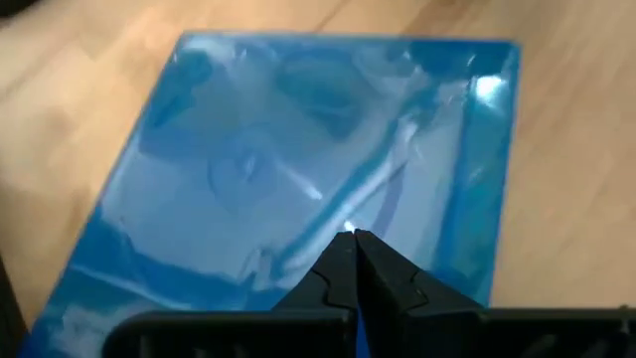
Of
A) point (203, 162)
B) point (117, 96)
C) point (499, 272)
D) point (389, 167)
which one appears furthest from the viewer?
point (117, 96)

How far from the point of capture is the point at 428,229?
13.6cm

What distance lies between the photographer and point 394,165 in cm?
15.0

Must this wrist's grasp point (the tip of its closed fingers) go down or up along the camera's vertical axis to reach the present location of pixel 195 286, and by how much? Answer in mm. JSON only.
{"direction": "down", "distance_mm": 32}

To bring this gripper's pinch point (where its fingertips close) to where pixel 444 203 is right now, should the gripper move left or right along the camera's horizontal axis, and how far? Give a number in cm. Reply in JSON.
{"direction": "right", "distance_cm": 4.3}

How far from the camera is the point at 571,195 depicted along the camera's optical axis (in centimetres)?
12.6

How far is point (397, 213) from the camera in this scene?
0.468 ft

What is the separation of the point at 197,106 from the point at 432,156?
14.7 cm

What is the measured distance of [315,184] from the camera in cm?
16.0

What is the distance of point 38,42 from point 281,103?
0.981ft

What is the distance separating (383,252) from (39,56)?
38.2cm

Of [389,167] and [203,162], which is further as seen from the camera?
[203,162]

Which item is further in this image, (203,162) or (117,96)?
(117,96)

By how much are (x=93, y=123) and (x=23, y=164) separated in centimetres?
6.4

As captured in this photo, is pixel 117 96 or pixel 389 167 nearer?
pixel 389 167

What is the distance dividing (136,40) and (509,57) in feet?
0.89

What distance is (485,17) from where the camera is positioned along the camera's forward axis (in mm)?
167

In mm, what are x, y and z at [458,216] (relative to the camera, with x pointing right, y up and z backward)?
(57, -14, -134)

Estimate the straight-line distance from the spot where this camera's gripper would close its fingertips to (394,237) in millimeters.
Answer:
38

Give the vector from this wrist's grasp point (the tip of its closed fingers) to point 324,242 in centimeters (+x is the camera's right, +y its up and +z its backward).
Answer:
(-0.8, -0.8, -3.7)

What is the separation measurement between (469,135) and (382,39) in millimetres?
77

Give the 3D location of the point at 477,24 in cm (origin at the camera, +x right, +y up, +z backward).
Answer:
(8.2, 8.3, -16.7)

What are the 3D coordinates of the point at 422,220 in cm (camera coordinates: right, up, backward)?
(4.4, -1.6, -13.8)

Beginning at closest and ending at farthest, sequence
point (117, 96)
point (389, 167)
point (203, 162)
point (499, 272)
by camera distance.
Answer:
point (499, 272)
point (389, 167)
point (203, 162)
point (117, 96)

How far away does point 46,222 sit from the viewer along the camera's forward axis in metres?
0.21

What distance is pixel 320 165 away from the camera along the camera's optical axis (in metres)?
0.16

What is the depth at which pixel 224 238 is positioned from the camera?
161 millimetres
